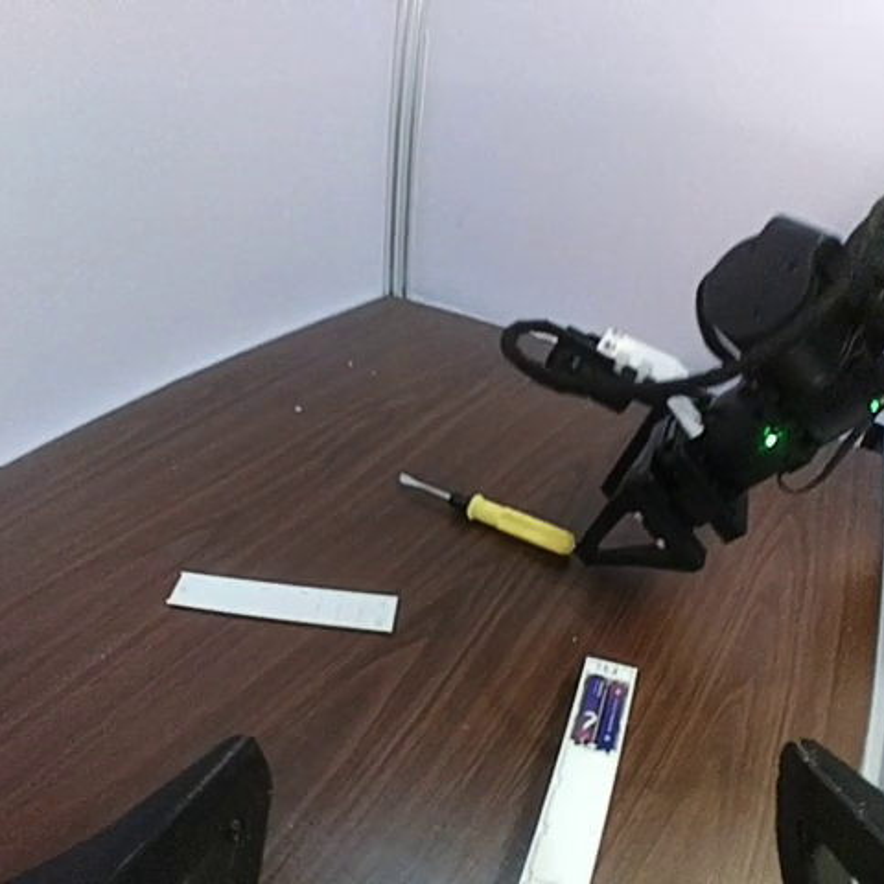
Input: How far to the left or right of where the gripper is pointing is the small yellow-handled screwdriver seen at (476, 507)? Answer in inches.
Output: Left: 1.3 in
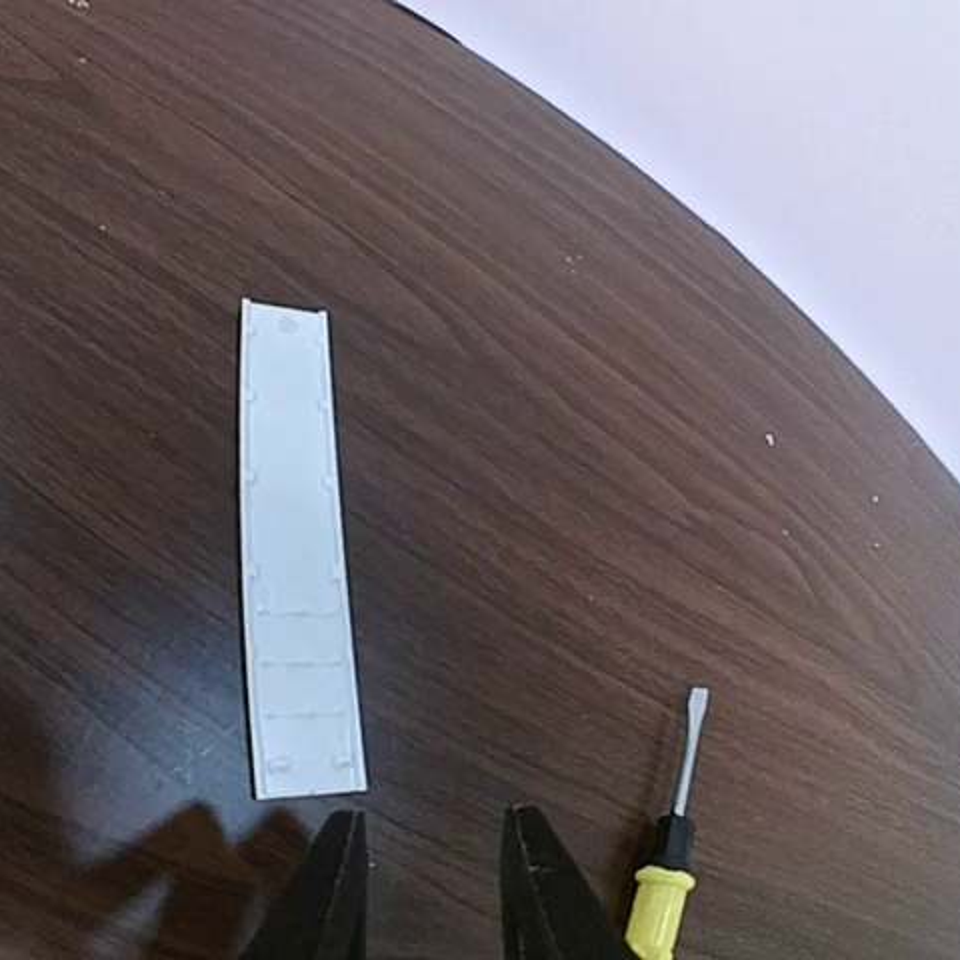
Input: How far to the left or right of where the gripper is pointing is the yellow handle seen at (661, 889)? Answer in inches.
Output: Right: 2.8 in
